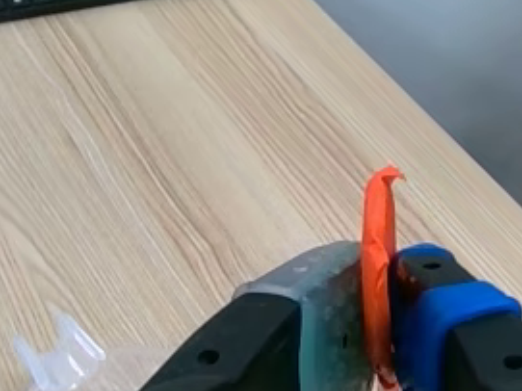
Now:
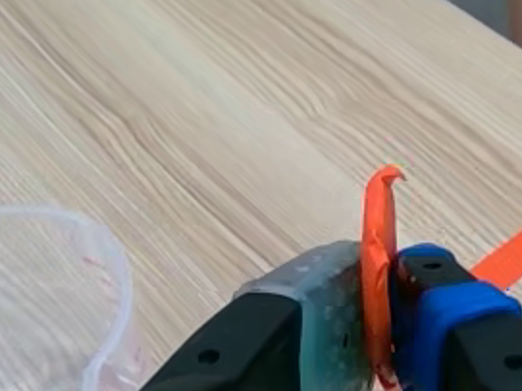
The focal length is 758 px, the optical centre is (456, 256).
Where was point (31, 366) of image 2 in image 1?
out of view
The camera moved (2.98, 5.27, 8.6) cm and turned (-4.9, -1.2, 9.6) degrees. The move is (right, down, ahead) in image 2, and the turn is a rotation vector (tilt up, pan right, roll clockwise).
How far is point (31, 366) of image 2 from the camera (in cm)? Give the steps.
In image 1: out of view, so can't triangulate
Depth by eye ≈ 31.5 cm
